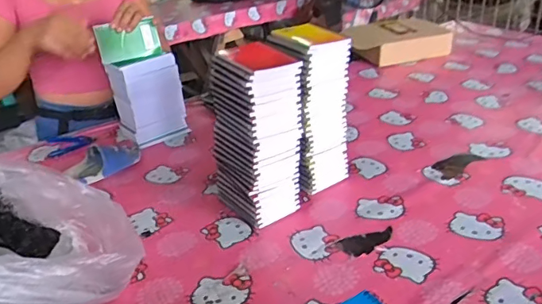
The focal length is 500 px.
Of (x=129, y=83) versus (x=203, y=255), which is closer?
(x=203, y=255)

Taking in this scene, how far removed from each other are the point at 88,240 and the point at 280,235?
0.998 ft

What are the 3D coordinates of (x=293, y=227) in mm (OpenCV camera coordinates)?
(39, 131, 861)

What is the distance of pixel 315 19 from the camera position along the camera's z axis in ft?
8.55

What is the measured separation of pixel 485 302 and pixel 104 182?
2.453 feet

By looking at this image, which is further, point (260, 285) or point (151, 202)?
point (151, 202)

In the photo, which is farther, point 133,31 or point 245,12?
point 245,12

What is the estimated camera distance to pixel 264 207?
844 millimetres

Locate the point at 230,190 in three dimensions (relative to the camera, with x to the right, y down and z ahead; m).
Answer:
(-0.071, 0.068, 0.883)

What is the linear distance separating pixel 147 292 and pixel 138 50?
2.007 ft

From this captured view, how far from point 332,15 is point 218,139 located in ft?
6.29

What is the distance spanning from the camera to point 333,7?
2.59 metres

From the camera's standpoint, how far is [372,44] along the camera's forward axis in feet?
5.33

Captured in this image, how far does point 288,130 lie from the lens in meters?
0.79

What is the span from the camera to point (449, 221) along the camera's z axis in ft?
2.78

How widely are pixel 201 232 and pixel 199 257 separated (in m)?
0.07

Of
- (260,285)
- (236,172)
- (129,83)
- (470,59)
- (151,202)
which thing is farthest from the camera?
(470,59)

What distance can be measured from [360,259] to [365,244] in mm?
37

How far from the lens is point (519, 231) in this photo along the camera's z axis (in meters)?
0.81

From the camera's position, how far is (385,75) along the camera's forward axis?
1.51 metres

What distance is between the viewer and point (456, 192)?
3.019ft

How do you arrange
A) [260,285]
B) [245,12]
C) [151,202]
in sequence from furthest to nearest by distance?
[245,12] > [151,202] > [260,285]

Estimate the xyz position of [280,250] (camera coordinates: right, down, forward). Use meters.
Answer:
(0.015, 0.159, 0.804)
